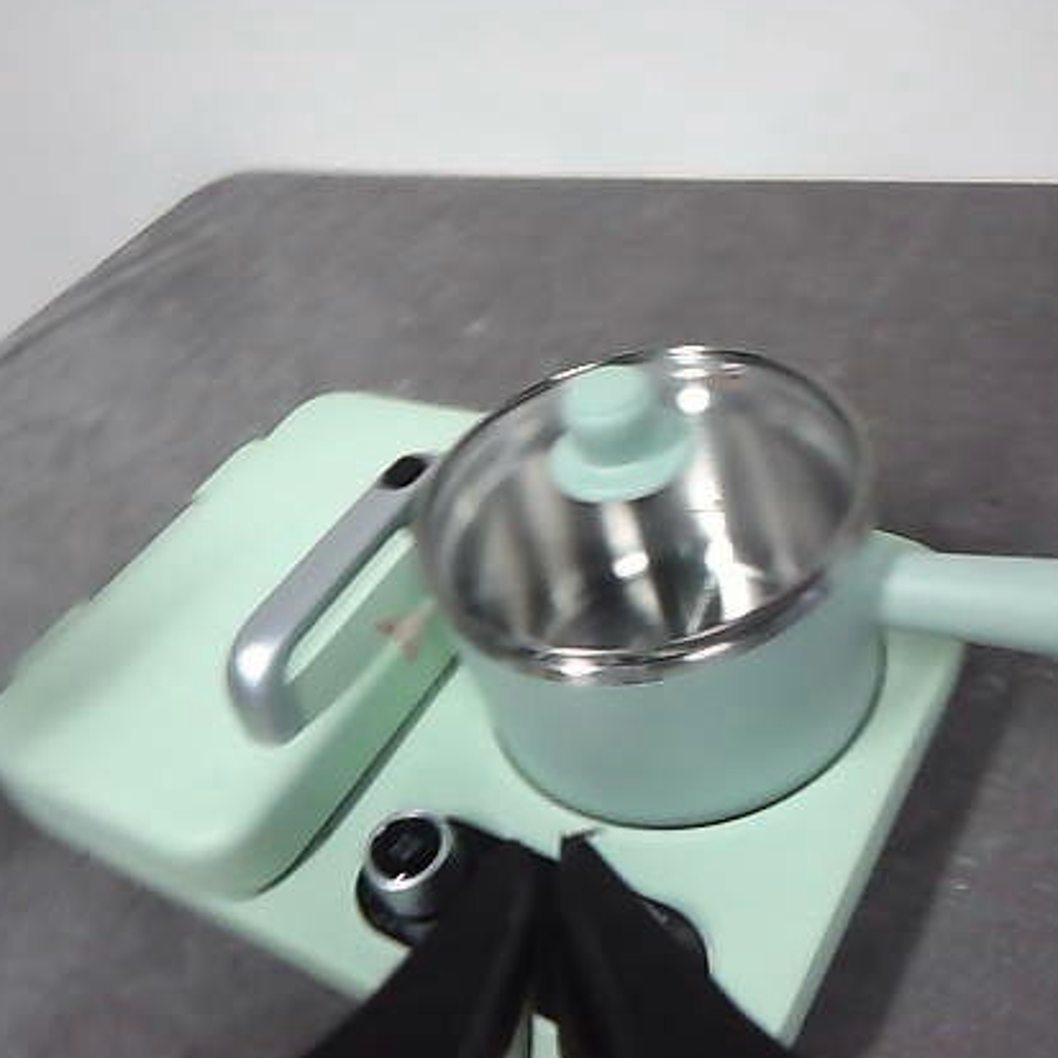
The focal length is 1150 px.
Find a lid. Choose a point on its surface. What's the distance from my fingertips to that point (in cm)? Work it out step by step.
Where the fingertips would meet: pixel (550, 878), depth ~ 12.3 cm
Lid: pixel (636, 521), depth ~ 41.3 cm
Ahead = object depth - fingertip depth = 41.3 - 12.3 = 29.0 cm
Right of the fingertips ~ 3.3 cm
Down from the fingertips ~ -5.8 cm
Distance = sqrt(ahead**2 + right**2 + down**2) = sqrt(29.0**2 + 3.3**2 + (-5.8)**2) = 29.8 cm
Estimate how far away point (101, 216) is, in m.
1.258
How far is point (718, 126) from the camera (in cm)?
81.4
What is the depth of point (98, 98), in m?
1.123
